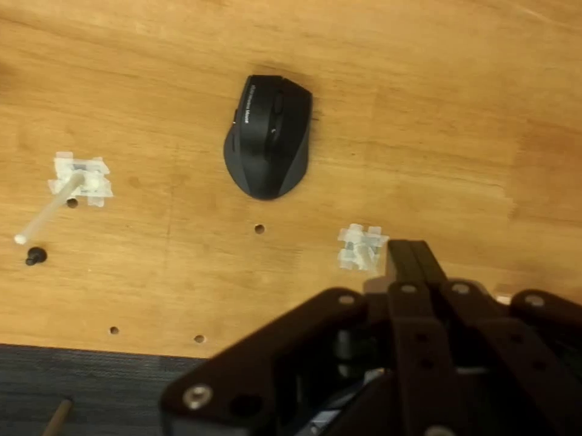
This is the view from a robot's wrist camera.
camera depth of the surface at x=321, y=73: 36.4 centimetres.
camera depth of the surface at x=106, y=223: 40.1 centimetres.
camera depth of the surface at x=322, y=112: 37.6 centimetres.
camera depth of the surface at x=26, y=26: 34.1 centimetres.
